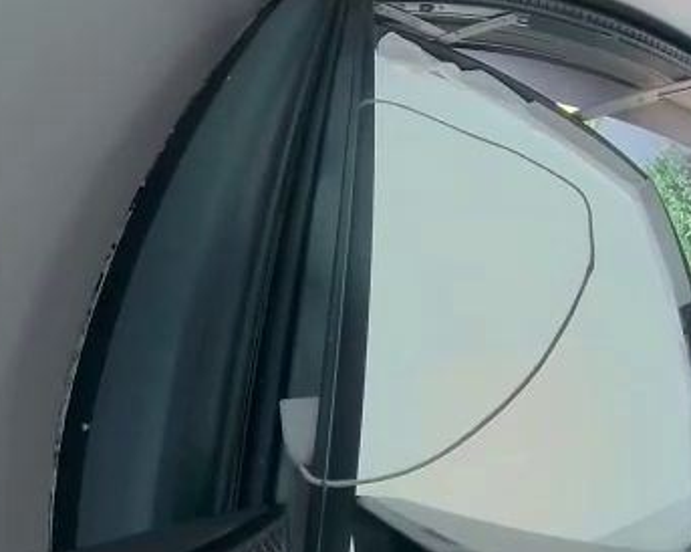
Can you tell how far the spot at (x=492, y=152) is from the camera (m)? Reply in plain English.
I'd estimate 0.438 meters.
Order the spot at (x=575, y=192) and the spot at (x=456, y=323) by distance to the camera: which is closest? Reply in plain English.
Going with the spot at (x=456, y=323).
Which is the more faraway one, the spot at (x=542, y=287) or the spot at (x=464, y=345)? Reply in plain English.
The spot at (x=542, y=287) is deeper.
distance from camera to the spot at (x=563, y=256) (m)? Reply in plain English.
Roughly 0.374 meters.
